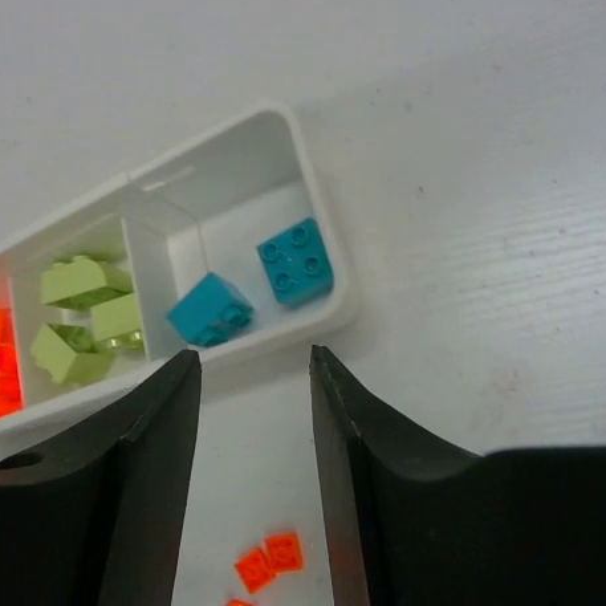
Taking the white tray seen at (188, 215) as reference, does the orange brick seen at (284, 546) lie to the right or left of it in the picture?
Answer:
Right.
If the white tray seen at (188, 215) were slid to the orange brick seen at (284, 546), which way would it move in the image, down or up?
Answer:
Down.
